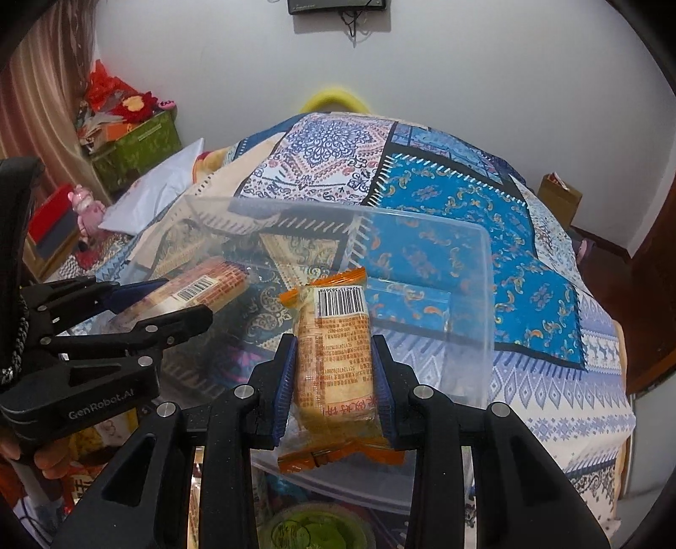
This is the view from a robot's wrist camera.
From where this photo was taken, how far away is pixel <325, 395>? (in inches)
3.8in
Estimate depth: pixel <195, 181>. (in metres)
0.598m
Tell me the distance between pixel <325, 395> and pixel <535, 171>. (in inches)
56.7in
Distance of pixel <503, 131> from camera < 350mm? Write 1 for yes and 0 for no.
0
